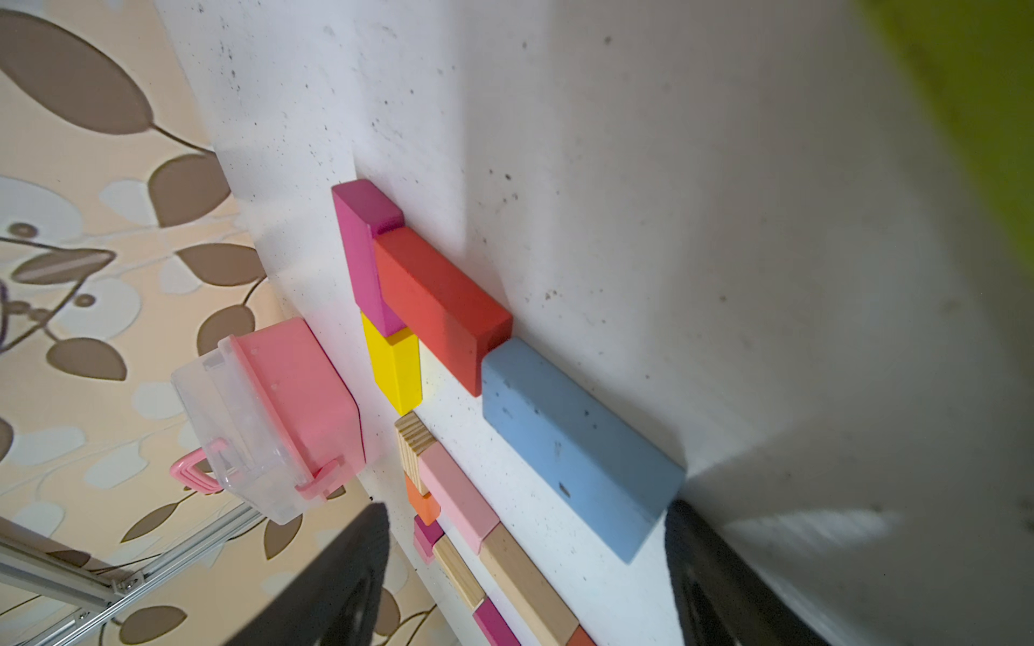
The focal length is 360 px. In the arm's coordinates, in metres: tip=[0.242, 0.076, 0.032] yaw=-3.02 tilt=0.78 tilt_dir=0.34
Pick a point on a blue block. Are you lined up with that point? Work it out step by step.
Blue block: at (608, 472)
Going straight down, the gripper lands at: (561, 486)
Gap right in the picture ≈ 0.012 m
Gap up in the picture ≈ 0.018 m
Picture right, in the arm's axes = (cos(yaw), sin(yaw)) = (cos(-3.02), sin(-3.02)) = (-0.993, -0.121)
Picture up, in the arm's axes = (-sin(yaw), cos(yaw)) = (0.121, -0.993)
Move = gap right · picture right + gap up · picture up = 0.012 · (-0.993, -0.121) + 0.018 · (0.121, -0.993) = (-0.010, -0.019) m
Target = tip + move = (0.242, 0.076) + (-0.010, -0.019) = (0.232, 0.057) m
Length of the move = √((-0.010)² + (-0.019)²) = 0.021 m
Lined up (within 0.02 m)? 0.021 ≥ 0.02, so no
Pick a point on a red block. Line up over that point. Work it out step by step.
Red block: at (458, 319)
Going straight down, the gripper lands at: (561, 486)
Gap right in the picture ≈ -0.043 m
Gap up in the picture ≈ 0.032 m
Picture right, in the arm's axes = (cos(yaw), sin(yaw)) = (cos(-3.02), sin(-3.02)) = (-0.993, -0.121)
Picture up, in the arm's axes = (-sin(yaw), cos(yaw)) = (0.121, -0.993)
Move = gap right · picture right + gap up · picture up = -0.043 · (-0.993, -0.121) + 0.032 · (0.121, -0.993) = (0.047, -0.027) m
Target = tip + move = (0.242, 0.076) + (0.047, -0.027) = (0.289, 0.049) m
Length of the move = √(0.047² + (-0.027)²) = 0.054 m
Already lined up (within 0.02 m)? 0.054 ≥ 0.02, so no
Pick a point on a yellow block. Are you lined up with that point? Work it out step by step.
Yellow block: at (396, 351)
Going straight down, the gripper lands at: (561, 486)
Gap right in the picture ≈ -0.106 m
Gap up in the picture ≈ -0.019 m, after correcting for the viewing angle (in raw pixels, the point is above the landing spot)
Picture right, in the arm's axes = (cos(yaw), sin(yaw)) = (cos(-3.02), sin(-3.02)) = (-0.993, -0.121)
Picture up, in the arm's axes = (-sin(yaw), cos(yaw)) = (0.121, -0.993)
Move = gap right · picture right + gap up · picture up = -0.106 · (-0.993, -0.121) + (-0.019) · (0.121, -0.993) = (0.103, 0.032) m
Target = tip + move = (0.242, 0.076) + (0.103, 0.032) = (0.345, 0.108) m
Length of the move = √(0.103² + 0.032²) = 0.108 m
Lined up (within 0.02 m)? 0.108 ≥ 0.02, so no
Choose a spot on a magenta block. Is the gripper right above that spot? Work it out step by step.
Magenta block: at (368, 213)
Going straight down, the gripper lands at: (561, 486)
Gap right in the picture ≈ -0.101 m
Gap up in the picture ≈ 0.047 m
Picture right, in the arm's axes = (cos(yaw), sin(yaw)) = (cos(-3.02), sin(-3.02)) = (-0.993, -0.121)
Picture up, in the arm's axes = (-sin(yaw), cos(yaw)) = (0.121, -0.993)
Move = gap right · picture right + gap up · picture up = -0.101 · (-0.993, -0.121) + 0.047 · (0.121, -0.993) = (0.106, -0.034) m
Target = tip + move = (0.242, 0.076) + (0.106, -0.034) = (0.348, 0.042) m
Length of the move = √(0.106² + (-0.034)²) = 0.111 m
Lined up (within 0.02 m)? 0.111 ≥ 0.02, so no
